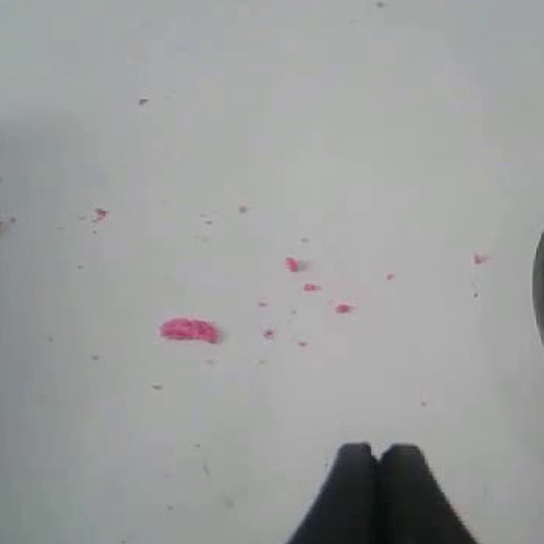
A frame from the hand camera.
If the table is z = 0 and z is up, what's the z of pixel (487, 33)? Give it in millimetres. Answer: Its height is 0 mm.
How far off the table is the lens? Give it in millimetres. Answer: The camera is at 234 mm.
